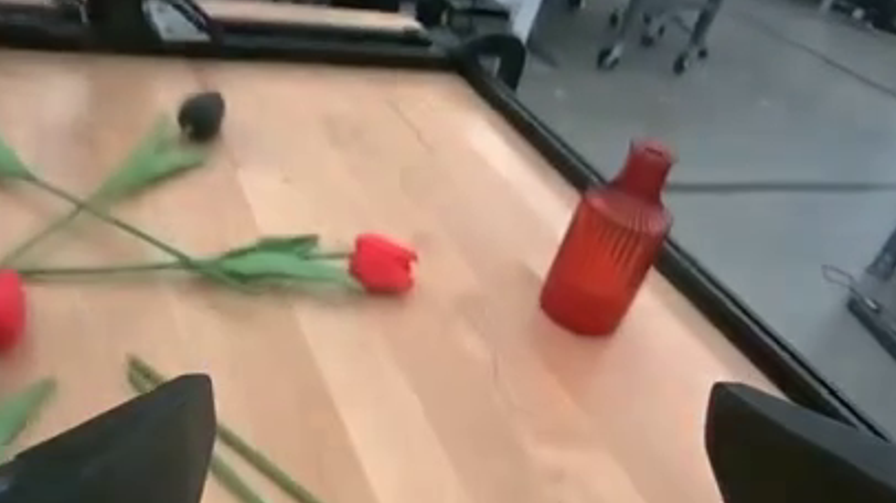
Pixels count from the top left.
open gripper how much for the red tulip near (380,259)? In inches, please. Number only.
1.6
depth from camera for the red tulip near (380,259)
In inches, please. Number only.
17.9
